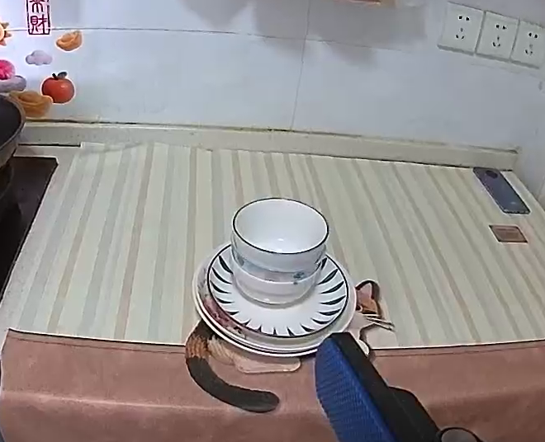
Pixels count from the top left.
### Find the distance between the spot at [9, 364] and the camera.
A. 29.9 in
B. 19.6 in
B. 19.6 in

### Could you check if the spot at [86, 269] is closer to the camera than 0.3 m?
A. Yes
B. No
B. No

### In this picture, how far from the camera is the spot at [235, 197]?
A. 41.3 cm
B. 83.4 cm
B. 83.4 cm

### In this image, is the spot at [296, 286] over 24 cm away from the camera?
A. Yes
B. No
A. Yes

